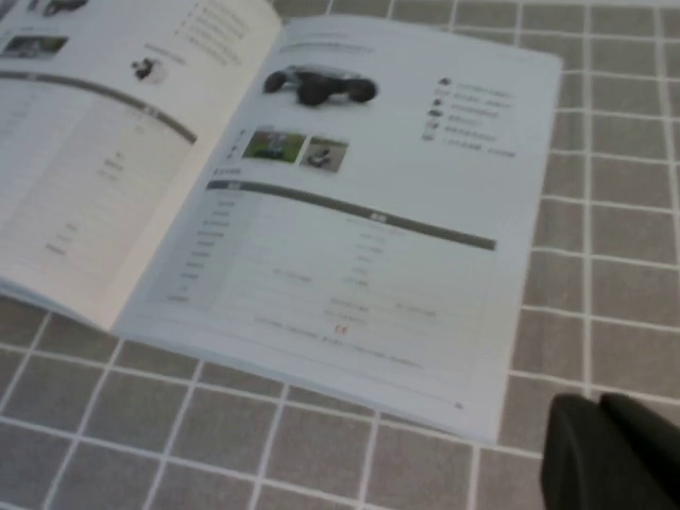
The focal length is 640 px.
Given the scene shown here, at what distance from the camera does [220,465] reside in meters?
0.313

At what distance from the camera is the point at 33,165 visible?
380 millimetres

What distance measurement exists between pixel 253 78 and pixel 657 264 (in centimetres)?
29.3

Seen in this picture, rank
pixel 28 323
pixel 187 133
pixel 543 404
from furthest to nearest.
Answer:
pixel 187 133 > pixel 28 323 > pixel 543 404

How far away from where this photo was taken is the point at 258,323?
1.126ft

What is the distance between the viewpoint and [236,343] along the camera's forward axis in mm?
339

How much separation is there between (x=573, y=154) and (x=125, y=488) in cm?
31.5

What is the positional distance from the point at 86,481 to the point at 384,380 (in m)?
0.152

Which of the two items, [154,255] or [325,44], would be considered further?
[325,44]

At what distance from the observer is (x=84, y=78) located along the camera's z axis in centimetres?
41.5

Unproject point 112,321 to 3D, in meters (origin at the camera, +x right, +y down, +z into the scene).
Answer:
(-0.124, 0.029, 0.355)

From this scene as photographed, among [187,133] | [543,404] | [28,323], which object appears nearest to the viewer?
[543,404]

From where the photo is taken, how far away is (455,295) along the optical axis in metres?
0.348

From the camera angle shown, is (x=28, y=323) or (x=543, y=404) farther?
(x=28, y=323)

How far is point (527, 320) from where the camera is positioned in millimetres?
339

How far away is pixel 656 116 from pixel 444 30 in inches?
6.33

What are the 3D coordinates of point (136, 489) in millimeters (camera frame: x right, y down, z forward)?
(-96, 105, 310)

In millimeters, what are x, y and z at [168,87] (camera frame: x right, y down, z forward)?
(-112, -119, 426)

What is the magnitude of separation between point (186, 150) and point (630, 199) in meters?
0.272

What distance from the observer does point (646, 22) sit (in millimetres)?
462

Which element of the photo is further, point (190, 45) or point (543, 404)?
point (190, 45)

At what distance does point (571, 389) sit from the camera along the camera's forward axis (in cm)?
31.7

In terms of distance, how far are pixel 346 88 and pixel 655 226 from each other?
212 mm
